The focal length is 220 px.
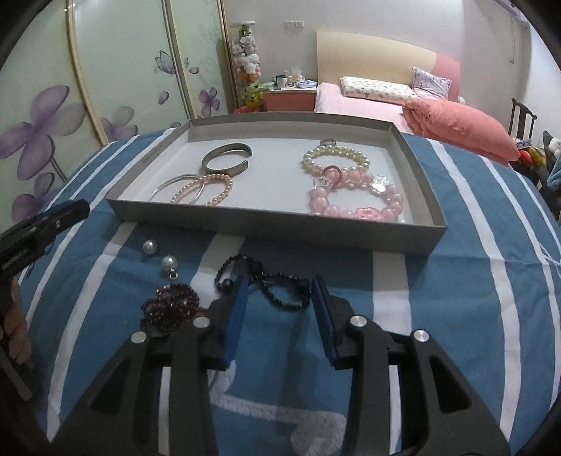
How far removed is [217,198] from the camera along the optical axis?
7.91 inches

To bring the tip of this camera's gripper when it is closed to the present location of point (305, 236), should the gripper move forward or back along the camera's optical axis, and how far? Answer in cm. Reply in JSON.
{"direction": "forward", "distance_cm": 2.4}

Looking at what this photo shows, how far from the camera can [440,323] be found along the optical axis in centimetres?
10.7

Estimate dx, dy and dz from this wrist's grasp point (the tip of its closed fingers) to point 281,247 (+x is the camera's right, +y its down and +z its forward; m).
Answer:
(0.000, -0.022, 0.033)

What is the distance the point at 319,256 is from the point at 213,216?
8.4 centimetres

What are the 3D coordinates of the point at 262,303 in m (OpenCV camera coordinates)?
(-0.011, 0.048, 0.134)

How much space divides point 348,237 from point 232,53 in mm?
2151

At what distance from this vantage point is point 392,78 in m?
1.419

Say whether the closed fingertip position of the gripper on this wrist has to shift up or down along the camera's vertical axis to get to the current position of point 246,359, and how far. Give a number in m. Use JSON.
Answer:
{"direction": "down", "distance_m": 0.041}

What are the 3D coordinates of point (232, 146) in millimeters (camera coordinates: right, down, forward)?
(-62, -108, 265)

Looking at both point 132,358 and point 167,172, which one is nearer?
point 132,358

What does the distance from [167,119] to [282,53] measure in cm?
127.8

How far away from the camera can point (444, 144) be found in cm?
27.4

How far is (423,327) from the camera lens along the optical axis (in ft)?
0.354

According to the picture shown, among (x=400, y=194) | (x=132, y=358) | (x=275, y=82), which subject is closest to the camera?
(x=132, y=358)

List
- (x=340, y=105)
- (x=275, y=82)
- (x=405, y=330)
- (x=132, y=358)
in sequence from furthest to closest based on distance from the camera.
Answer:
1. (x=275, y=82)
2. (x=340, y=105)
3. (x=405, y=330)
4. (x=132, y=358)

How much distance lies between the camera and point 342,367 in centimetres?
6.5

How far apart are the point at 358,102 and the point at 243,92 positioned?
1.156 metres

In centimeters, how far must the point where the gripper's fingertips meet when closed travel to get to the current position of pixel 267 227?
4.6

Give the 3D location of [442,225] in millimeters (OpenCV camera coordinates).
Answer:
(118, -2, 123)

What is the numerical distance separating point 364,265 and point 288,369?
8.8 centimetres

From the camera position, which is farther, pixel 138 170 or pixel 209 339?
pixel 138 170

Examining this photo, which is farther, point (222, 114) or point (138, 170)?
point (222, 114)

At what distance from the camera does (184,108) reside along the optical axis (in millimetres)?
1272

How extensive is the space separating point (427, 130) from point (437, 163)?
0.880m

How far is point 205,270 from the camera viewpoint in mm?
153

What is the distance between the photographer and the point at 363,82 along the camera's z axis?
4.513ft
